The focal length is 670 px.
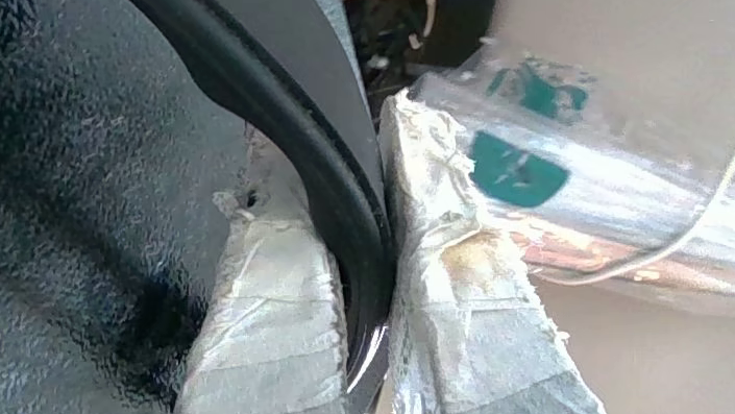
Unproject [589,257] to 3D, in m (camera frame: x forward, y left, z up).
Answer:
(0.578, -0.178, -0.040)

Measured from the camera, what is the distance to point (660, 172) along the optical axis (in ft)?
1.90

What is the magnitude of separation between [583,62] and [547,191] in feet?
0.61

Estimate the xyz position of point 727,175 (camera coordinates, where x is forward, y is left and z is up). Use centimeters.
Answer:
(58.9, -29.3, 2.7)

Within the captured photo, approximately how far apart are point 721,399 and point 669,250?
0.447 ft

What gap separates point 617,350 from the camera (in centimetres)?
62.6

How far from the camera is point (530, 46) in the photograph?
695 millimetres

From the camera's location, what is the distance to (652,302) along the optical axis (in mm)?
617

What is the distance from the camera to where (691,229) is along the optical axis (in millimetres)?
561

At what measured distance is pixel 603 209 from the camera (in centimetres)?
56.6

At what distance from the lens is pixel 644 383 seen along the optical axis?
61.5 centimetres

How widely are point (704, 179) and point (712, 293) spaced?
3.69 inches

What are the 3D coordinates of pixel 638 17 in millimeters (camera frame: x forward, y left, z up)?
(658, -254, 181)

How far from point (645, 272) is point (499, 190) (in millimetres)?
142

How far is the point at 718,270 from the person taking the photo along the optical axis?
1.891ft

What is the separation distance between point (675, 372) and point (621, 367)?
4.1 centimetres

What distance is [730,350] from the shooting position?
23.67 inches
